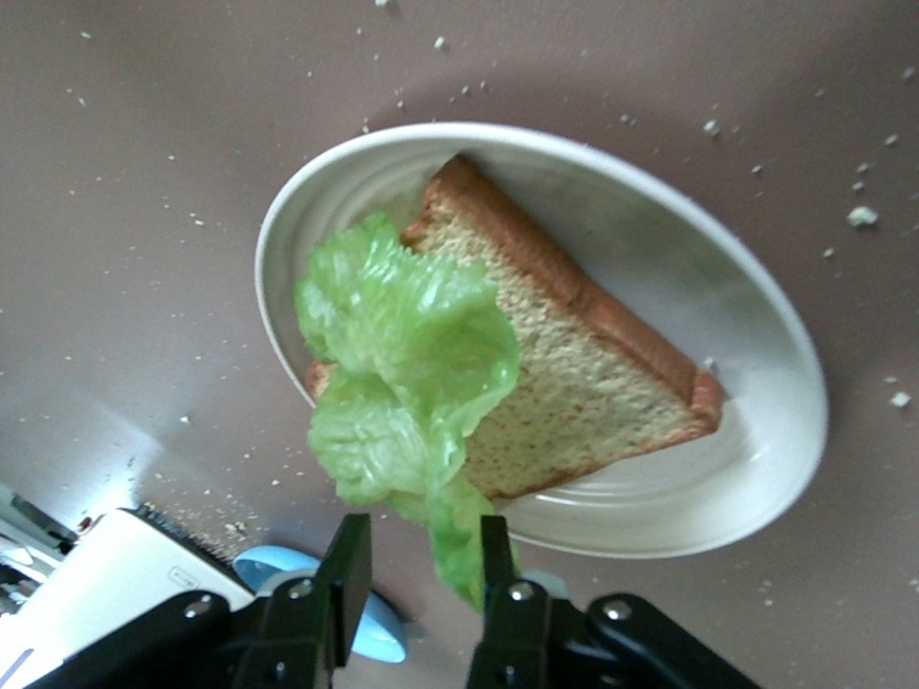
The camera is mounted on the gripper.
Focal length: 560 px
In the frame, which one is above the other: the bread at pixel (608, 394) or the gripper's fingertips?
The bread at pixel (608, 394)

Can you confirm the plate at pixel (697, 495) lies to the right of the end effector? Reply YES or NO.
YES

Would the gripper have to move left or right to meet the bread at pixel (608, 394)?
Right

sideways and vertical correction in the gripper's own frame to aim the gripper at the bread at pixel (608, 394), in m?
Right by 0.06 metres, up by 0.04 metres

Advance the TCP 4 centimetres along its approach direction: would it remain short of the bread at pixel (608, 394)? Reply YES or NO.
NO

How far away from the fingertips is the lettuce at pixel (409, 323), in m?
~0.07 metres

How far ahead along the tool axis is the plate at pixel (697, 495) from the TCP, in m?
~0.04 metres

